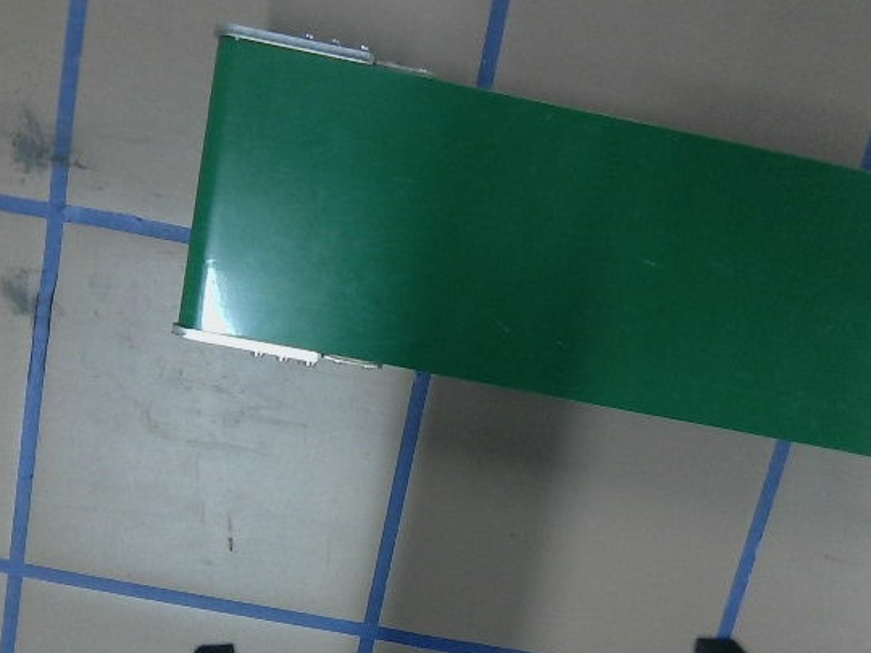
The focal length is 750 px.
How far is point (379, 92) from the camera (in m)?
0.383
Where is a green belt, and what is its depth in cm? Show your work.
Position in the image: (394, 216)
Opposite edges: (542, 393), (589, 113)
Apparent span = √((589 - 542)² + (393 - 113)²) = 284 px
Physical span ≈ 14.9 cm
Depth = focal length · physical span / apparent span = 750 · 14.9 / 284 = 39.3 cm
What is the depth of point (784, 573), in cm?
51.1
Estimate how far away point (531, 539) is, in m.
0.505
